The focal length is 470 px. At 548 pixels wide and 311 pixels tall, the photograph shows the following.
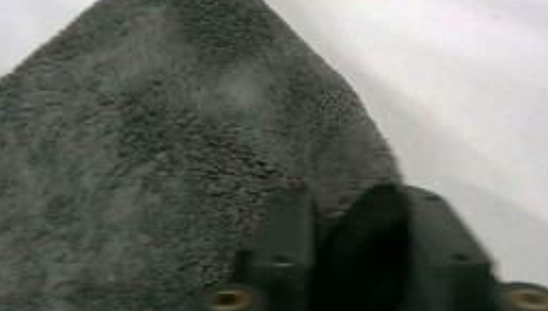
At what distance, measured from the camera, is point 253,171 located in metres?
0.11

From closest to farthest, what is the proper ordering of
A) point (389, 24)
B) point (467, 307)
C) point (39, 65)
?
point (467, 307), point (389, 24), point (39, 65)

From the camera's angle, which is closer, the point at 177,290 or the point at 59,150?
the point at 177,290

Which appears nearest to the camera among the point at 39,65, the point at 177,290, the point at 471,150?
the point at 177,290

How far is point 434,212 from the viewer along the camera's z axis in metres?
0.08

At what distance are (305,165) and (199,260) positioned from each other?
1.24 inches

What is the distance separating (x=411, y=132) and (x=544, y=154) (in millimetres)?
35

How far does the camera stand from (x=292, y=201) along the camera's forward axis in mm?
93

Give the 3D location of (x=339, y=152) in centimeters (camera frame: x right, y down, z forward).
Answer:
(1.4, -0.1, 10.2)

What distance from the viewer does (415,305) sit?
0.08 metres

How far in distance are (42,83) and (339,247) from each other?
14.2 centimetres

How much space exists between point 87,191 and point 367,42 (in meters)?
0.10

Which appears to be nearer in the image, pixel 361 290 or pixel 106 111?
pixel 361 290

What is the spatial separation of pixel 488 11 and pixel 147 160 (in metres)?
0.11

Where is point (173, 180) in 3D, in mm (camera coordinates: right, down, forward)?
(-25, 7, 123)

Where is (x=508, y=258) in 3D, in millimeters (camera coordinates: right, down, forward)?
(54, 24, 102)

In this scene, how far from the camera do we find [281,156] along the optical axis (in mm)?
111

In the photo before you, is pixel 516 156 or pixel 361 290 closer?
pixel 361 290

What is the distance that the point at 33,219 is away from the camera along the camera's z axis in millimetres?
141

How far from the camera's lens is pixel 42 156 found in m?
0.16

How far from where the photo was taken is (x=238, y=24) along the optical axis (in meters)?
0.15

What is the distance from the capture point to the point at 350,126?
0.346ft

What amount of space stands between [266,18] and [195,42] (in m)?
0.03
